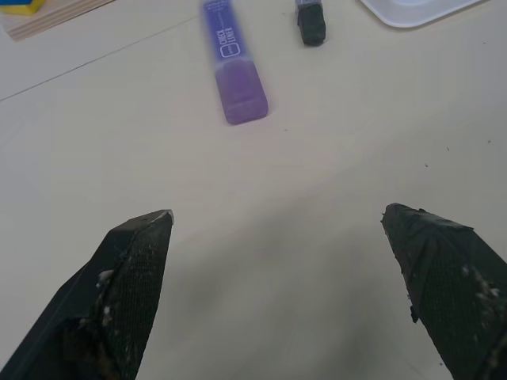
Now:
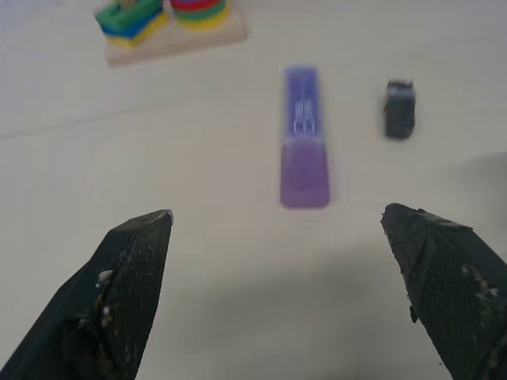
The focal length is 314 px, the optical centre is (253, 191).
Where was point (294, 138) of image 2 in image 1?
[223, 62]
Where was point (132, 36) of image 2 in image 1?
[30, 2]
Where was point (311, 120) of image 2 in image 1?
[235, 43]
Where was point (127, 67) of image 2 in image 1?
[34, 37]
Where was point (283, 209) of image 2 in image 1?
[230, 127]
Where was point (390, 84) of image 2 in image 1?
out of view
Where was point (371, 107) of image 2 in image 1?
[286, 23]
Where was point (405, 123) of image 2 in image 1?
[317, 27]
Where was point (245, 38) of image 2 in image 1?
out of view
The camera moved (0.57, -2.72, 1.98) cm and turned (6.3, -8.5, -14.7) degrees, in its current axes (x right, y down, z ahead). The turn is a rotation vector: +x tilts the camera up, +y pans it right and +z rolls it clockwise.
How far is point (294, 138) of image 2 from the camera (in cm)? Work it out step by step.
Same point in image 1: (223, 62)
Lens distortion: small
Corrected for the turn = (223, 62) rotated by (-6.3, 8.5, 14.7) degrees = (298, 103)
Shift in y = 103 - 138 = -35 px
Pixels from centre = 103 - 191 = -88 px
Depth = (focal length * move down - pixels from centre * move ahead) / shift = (314 * (-2.72) - (-88) * 1.98) / (-35) = (-854.08 - (-174.24)) / (-35) = -679.84 / (-35) = 19.4 cm
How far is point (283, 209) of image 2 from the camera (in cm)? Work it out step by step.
Same point in image 1: (230, 127)
Lens distortion: small
Corrected for the turn = (230, 127) rotated by (-6.3, 8.5, 14.7) degrees = (289, 164)
Shift in y = 164 - 209 = -45 px
Pixels from centre = 164 - 191 = -27 px
Depth = (focal length * move down - pixels from centre * move ahead) / shift = (314 * (-2.72) - (-27) * 1.98) / (-45) = (-854.08 - (-53.46)) / (-45) = -800.62 / (-45) = 17.8 cm
